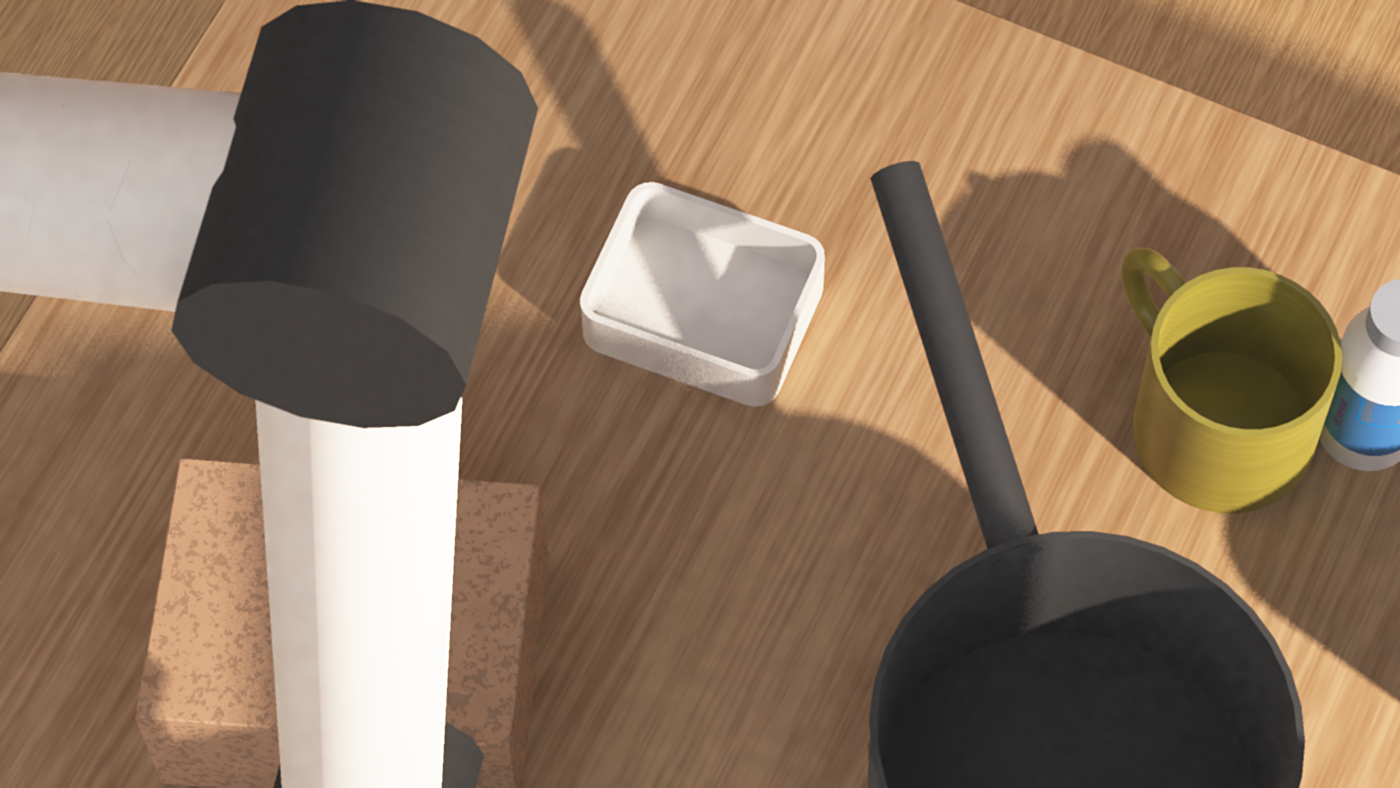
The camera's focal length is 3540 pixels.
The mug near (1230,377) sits one hundred fifty-five centimetres from the camera.
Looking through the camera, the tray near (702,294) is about one hundred fifty-eight centimetres away.
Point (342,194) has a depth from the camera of eighty-two centimetres.
